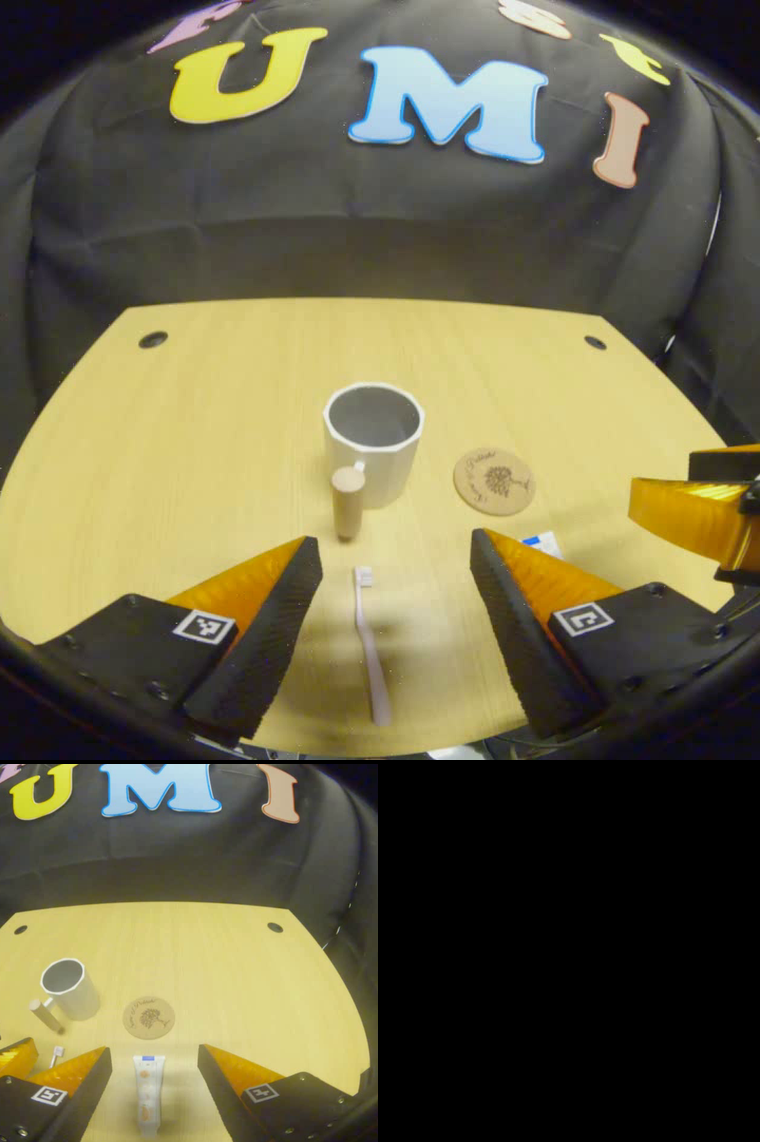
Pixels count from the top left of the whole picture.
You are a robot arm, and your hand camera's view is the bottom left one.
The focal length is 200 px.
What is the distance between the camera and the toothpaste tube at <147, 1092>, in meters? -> About 0.206 meters.
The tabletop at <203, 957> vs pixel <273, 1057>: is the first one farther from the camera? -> Yes.
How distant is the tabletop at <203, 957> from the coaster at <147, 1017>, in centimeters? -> About 21.1 centimeters.
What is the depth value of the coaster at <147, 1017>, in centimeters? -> About 31.9 centimeters.
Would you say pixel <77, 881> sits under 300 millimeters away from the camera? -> No.
